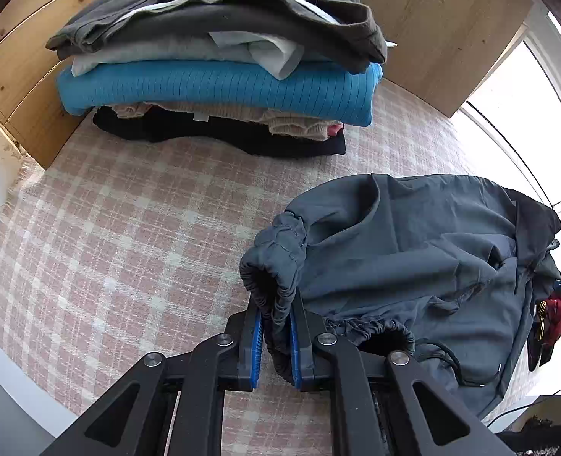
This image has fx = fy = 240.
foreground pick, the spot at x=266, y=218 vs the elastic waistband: The elastic waistband
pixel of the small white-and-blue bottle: Not in frame
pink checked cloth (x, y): x=127, y=241
